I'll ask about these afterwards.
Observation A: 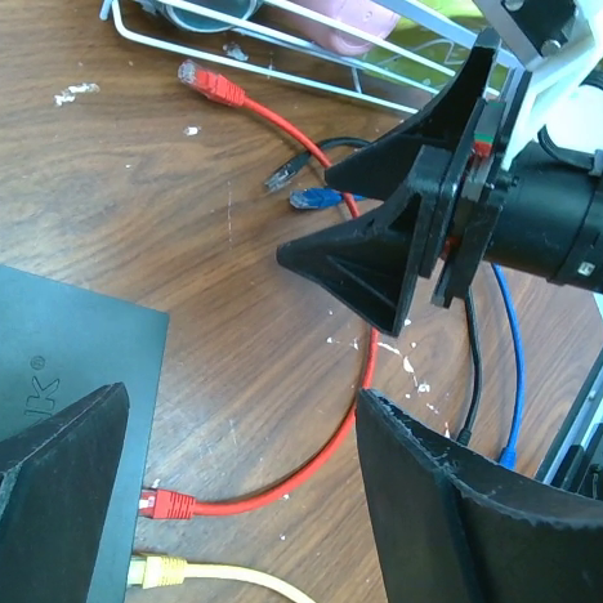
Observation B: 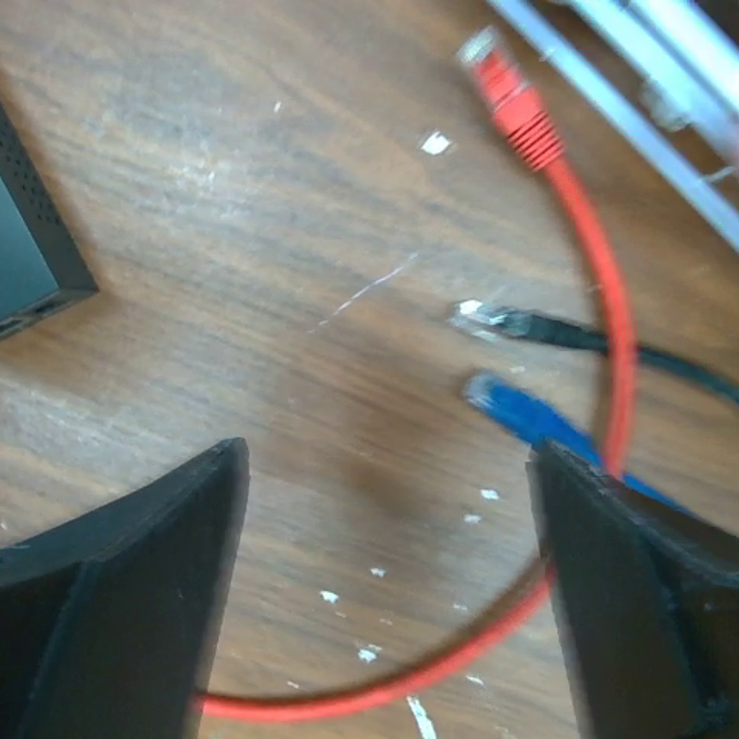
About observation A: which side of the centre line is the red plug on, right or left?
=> left
